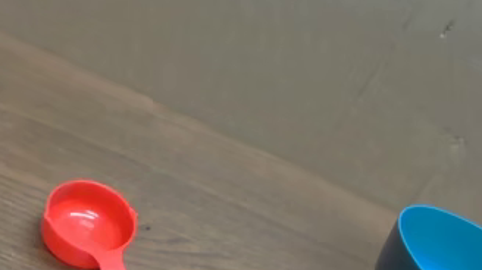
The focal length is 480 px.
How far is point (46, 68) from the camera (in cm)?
55.8
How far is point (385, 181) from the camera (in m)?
0.64
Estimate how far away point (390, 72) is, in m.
0.57
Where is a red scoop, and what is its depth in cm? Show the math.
Location: (90, 219)
Edges: (77, 267), (133, 212)
Span in the image = sqrt((133 - 77)**2 + (267 - 212)**2) = 78 px
Actual span ~ 5.7 cm
Depth = focal length * actual span / span in the image = 480 * 5.7 / 78 = 35.1 cm
